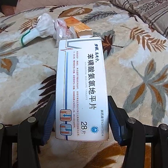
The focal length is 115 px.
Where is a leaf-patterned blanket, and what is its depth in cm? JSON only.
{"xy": [148, 73], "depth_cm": 20.9}
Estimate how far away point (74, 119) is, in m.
0.094
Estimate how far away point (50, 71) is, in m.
0.213
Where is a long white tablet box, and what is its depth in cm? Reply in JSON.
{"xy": [82, 88], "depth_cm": 10.4}
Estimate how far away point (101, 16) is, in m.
0.401
